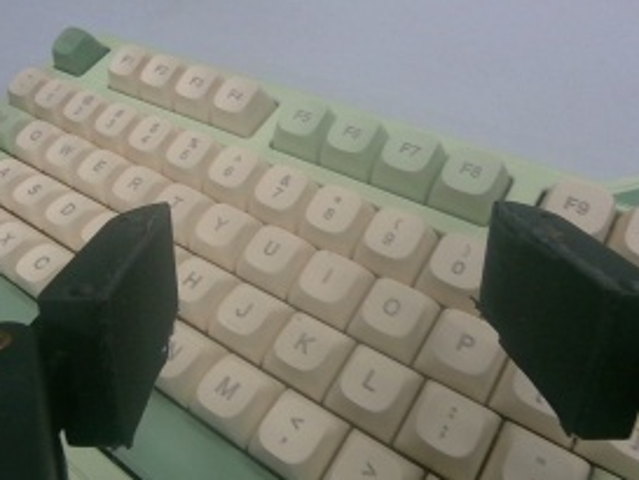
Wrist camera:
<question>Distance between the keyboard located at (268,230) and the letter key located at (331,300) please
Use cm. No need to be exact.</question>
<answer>3</answer>
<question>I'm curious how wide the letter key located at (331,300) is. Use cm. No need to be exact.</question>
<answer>2</answer>
